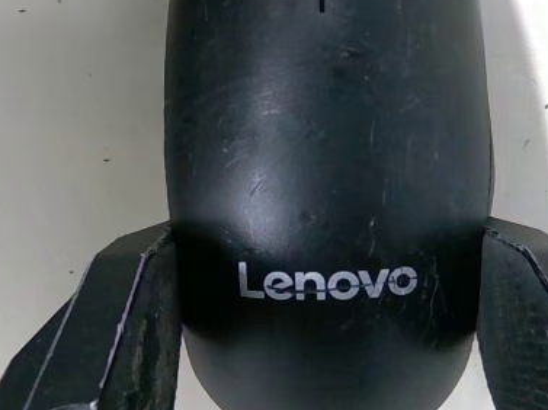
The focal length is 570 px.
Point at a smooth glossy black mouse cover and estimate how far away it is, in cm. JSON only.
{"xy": [329, 144], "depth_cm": 8.3}
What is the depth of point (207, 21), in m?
0.095
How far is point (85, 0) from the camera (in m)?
0.129
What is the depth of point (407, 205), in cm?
8.3
